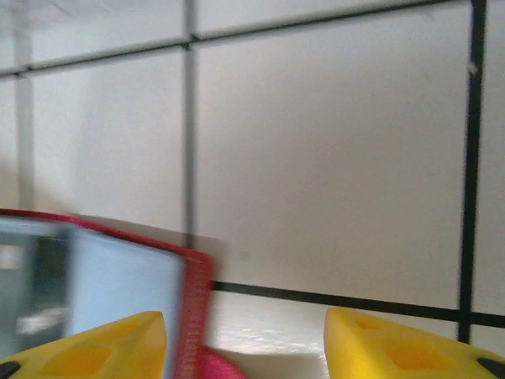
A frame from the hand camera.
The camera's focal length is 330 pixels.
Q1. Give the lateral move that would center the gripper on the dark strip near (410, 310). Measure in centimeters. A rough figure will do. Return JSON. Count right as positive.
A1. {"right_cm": 6}

